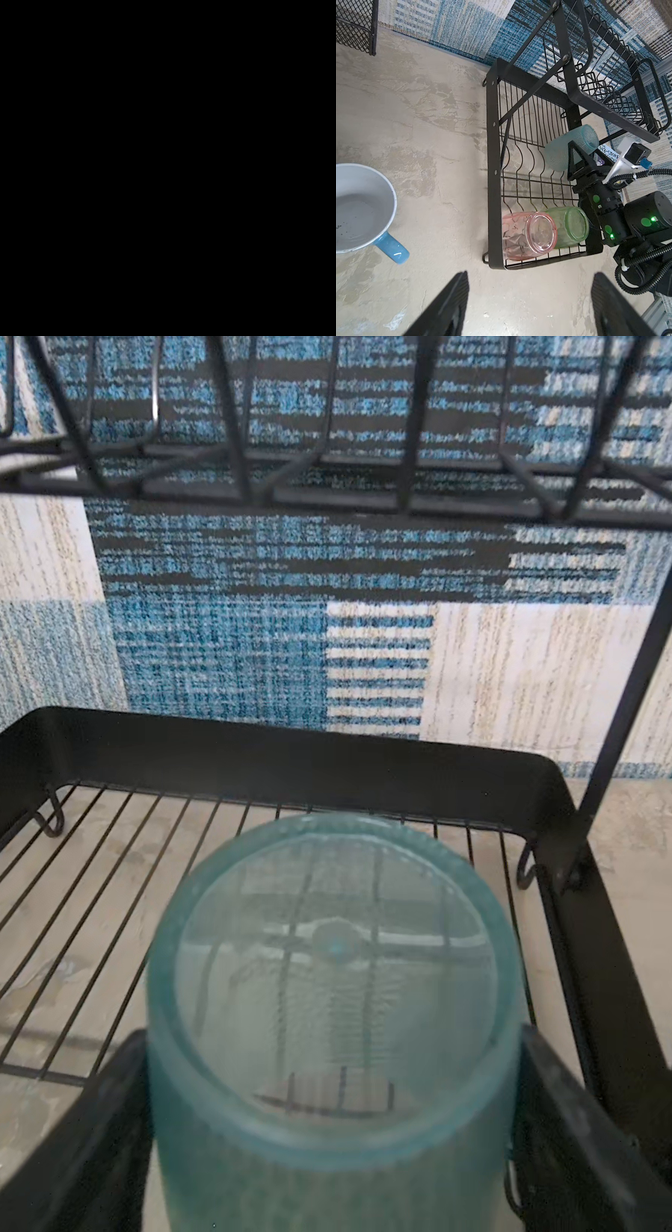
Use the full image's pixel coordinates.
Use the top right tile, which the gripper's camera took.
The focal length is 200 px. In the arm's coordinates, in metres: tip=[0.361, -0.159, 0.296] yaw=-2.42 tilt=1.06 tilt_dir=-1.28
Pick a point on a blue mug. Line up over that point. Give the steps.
Blue mug: pixel (341, 207)
Spot straight below the gripper: (419, 275)
Gap right in the picture ~ -0.113 m
Gap up in the picture ~ 0.076 m
Picture right, in the arm's axes = (cos(yaw), sin(yaw)) = (cos(-2.42), sin(-2.42)) = (-0.751, -0.661)
Picture up, in the arm's axes = (-sin(yaw), cos(yaw)) = (0.661, -0.751)
Move = gap right * picture right + gap up * picture up = -0.113 * (-0.751, -0.661) + 0.076 * (0.661, -0.751) = (0.135, 0.018) m
New position = tip + move = (0.361, -0.159) + (0.135, 0.018) = (0.496, -0.141) m
Length of the move = sqrt(0.135**2 + 0.018**2) = 0.136 m
Already lined up (within 0.02 m)? 0.136 >= 0.02, so no
